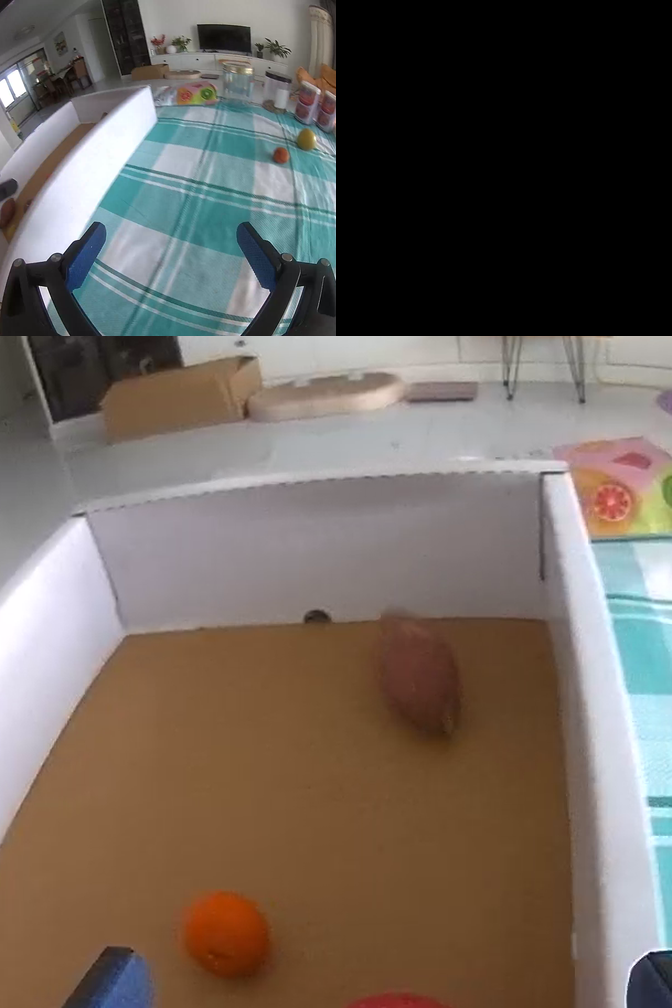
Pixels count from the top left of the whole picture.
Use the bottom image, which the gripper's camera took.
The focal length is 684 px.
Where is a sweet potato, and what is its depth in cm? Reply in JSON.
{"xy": [420, 685], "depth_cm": 33.9}
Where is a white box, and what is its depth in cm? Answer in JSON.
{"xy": [599, 814], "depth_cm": 18.0}
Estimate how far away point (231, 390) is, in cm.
227.8
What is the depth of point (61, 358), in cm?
248.5
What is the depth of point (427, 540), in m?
0.374
